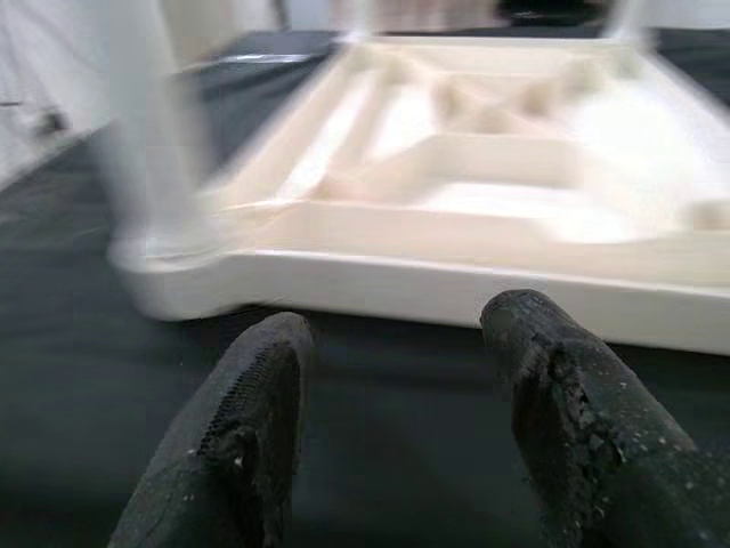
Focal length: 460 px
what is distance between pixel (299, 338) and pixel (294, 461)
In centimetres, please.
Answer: 2.2 centimetres.
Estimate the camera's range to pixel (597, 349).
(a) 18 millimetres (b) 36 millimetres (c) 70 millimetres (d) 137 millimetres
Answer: (c)
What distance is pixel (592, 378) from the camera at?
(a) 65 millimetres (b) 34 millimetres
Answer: (a)
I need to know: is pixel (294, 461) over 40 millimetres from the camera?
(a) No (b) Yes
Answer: (b)
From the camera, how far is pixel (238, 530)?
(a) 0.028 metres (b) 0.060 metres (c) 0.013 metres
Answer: (b)
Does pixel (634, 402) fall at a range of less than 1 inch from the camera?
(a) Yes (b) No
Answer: (b)
